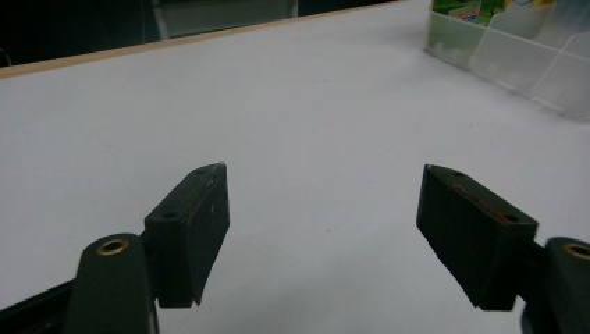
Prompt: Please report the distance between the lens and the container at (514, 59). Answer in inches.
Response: around 12.2 in

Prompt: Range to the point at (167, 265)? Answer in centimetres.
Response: around 6.9 cm

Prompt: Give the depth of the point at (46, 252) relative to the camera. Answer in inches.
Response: around 6.8 in

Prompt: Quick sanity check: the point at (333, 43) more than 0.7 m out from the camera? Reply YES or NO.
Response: NO

